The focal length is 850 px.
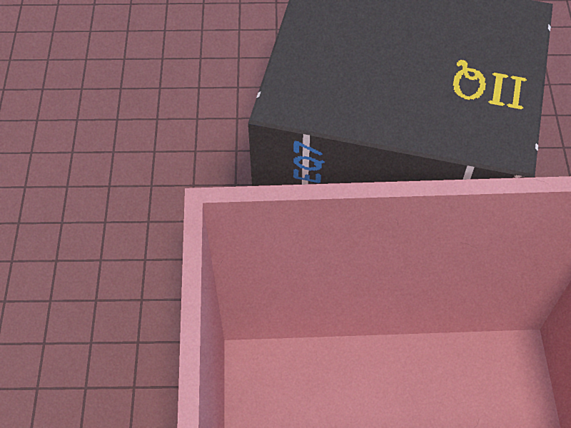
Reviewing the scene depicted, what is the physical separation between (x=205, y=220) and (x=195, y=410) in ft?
0.175

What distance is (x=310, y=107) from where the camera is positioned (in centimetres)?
23.6

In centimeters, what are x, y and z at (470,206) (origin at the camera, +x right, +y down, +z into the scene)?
(4.7, -0.2, 21.7)

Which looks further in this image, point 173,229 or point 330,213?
point 173,229

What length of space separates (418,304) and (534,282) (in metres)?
0.036

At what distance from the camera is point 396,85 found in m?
0.241

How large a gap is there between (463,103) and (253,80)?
0.130 meters

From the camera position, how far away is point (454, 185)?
213mm

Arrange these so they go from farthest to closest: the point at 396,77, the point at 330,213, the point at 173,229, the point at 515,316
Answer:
1. the point at 173,229
2. the point at 515,316
3. the point at 396,77
4. the point at 330,213

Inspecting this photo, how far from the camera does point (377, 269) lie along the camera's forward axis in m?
0.245

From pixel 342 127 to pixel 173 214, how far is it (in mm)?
102

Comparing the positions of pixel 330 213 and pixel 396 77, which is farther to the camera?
pixel 396 77

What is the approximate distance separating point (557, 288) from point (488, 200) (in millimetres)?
61

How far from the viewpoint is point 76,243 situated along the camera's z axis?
30.7 centimetres

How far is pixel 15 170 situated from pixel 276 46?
131 mm

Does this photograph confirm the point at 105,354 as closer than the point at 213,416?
No

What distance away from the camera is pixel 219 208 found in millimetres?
213

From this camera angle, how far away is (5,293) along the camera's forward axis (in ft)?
0.974

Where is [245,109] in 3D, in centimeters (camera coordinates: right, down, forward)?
(-1.6, -4.2, 34.0)

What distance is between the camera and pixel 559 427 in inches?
10.57

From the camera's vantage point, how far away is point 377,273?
24.7 cm

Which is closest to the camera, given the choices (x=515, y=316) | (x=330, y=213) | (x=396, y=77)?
(x=330, y=213)

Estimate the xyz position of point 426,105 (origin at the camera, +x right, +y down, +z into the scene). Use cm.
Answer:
(3.9, -3.0, 23.7)
